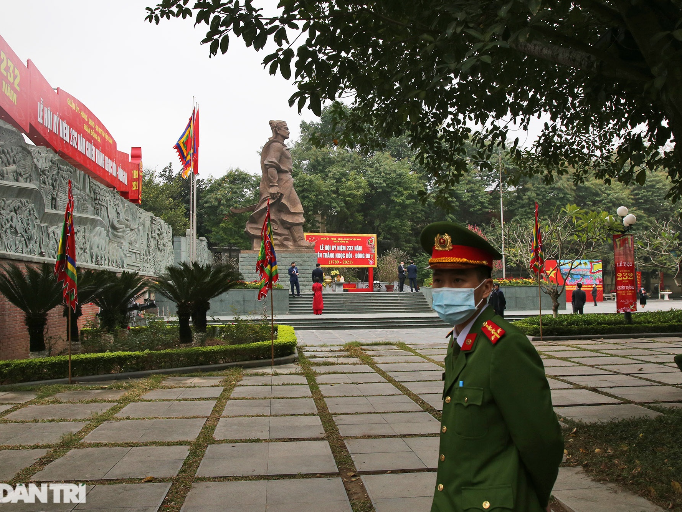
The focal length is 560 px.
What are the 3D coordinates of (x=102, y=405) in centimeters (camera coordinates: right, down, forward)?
(-294, 185, 694)

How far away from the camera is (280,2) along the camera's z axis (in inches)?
174

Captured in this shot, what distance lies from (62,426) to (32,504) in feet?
7.30

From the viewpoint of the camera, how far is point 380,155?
40.4m

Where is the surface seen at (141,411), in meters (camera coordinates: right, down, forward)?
(-2.34, 1.82, 6.58)

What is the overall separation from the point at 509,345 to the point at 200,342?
10.2 meters

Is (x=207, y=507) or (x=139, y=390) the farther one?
(x=139, y=390)

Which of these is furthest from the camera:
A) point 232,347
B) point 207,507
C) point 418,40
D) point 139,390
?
point 232,347

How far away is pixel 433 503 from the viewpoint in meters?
1.99

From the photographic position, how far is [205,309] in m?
11.9

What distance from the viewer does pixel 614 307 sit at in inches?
1105

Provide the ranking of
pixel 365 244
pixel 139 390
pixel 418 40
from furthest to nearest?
pixel 365 244
pixel 139 390
pixel 418 40

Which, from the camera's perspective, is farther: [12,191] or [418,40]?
[12,191]

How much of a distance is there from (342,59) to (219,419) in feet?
13.1

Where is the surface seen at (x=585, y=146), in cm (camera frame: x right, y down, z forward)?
(388, -174, 876)

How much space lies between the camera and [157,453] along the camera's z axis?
490cm

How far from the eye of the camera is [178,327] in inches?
504

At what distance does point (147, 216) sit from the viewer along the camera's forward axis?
878 inches

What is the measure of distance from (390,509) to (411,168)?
41711 mm

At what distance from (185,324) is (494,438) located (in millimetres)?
10039

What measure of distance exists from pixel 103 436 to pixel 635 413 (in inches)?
219

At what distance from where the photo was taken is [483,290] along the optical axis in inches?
85.3

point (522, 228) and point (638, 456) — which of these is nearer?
point (638, 456)
